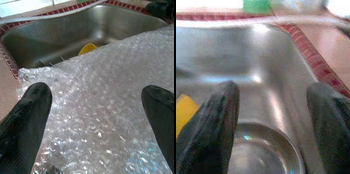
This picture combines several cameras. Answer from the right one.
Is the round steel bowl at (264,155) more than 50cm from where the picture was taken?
no
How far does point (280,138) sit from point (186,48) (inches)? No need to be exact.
10in
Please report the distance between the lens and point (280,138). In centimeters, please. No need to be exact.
27cm
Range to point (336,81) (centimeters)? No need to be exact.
20cm
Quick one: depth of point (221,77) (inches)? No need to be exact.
15in
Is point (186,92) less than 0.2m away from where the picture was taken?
no
